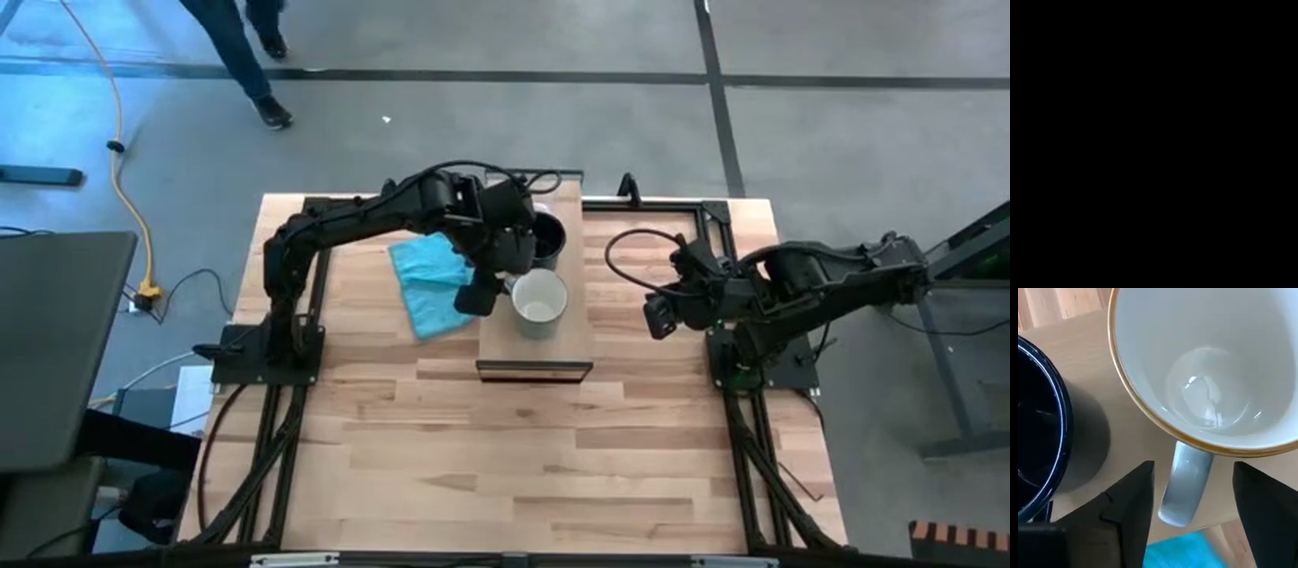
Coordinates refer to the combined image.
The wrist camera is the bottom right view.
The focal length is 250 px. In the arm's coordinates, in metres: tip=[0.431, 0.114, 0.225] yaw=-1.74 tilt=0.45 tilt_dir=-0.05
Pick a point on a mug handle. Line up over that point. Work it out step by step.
Mug handle: pixel (1183, 483)
Spot straight below the gripper: (1198, 473)
Offset right in the image ≈ -0.005 m
Offset up in the image ≈ -0.004 m
Image right, in the arm's axes = (cos(yaw), sin(yaw)) = (cos(-1.74), sin(-1.74)) = (-0.168, -0.986)
Image up, in the arm's axes = (-sin(yaw), cos(yaw)) = (0.986, -0.168)
Move = offset right × image right + offset up × image up = -0.005 × (-0.168, -0.986) + (-0.004) × (0.986, -0.168) = (-0.003, 0.006) m
Goal = tip + move = (0.431, 0.114) + (-0.003, 0.006) = (0.428, 0.120) m
Length of the move = √((-0.003)² + 0.006²) = 0.007 m
Lined up to begin with (within 0.02 m)? 0.007 < 0.02, so yes
